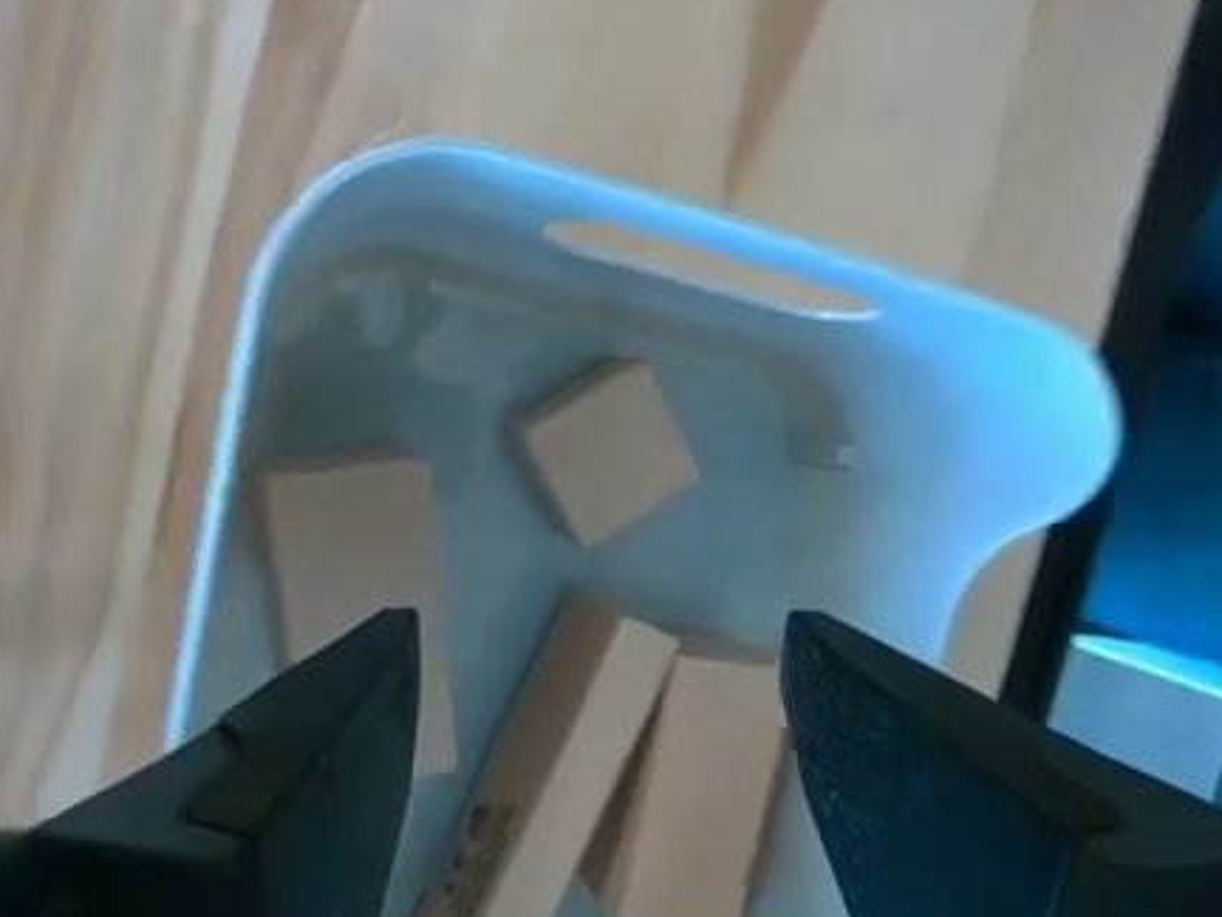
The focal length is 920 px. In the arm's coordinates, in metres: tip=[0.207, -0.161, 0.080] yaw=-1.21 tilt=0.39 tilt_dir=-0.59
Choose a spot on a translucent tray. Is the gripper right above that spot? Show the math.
Translucent tray: pixel (951, 349)
Where the gripper would land: (439, 531)
Offset right in the image ≈ 0.072 m
Offset up in the image ≈ 0.038 m
Image right, in the arm's axes = (cos(yaw), sin(yaw)) = (cos(-1.21), sin(-1.21)) = (0.353, -0.936)
Image up, in the arm's axes = (-sin(yaw), cos(yaw)) = (0.936, 0.353)
Move = offset right × image right + offset up × image up = 0.072 × (0.353, -0.936) + 0.038 × (0.936, 0.353) = (0.061, -0.054) m
New position = tip + move = (0.207, -0.161) + (0.061, -0.054) = (0.268, -0.215) m
Distance to move = √(0.061² + (-0.054)²) = 0.081 m
Lined up (within 0.02 m)? 0.081 ≥ 0.02, so no
